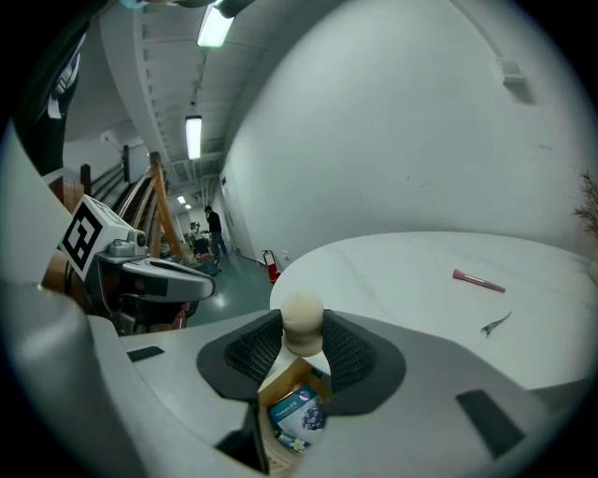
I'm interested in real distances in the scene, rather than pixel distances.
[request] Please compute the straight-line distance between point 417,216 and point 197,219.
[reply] I'd say 5490 millimeters.
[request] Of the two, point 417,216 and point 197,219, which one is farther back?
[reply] Point 197,219 is farther.
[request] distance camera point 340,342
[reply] The depth is 81 millimeters.
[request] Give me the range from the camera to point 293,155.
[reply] Maybe 1002 millimeters.
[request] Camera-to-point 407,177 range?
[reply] It's about 495 millimeters away.
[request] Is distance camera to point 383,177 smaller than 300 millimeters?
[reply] no
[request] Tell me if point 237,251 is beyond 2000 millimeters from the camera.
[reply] yes
